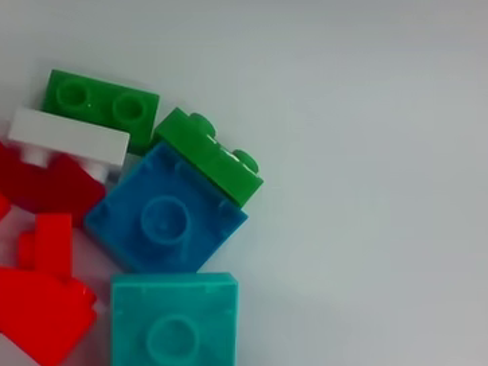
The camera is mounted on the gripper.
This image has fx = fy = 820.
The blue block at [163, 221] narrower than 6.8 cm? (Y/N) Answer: Y
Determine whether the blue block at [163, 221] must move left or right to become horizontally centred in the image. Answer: Right
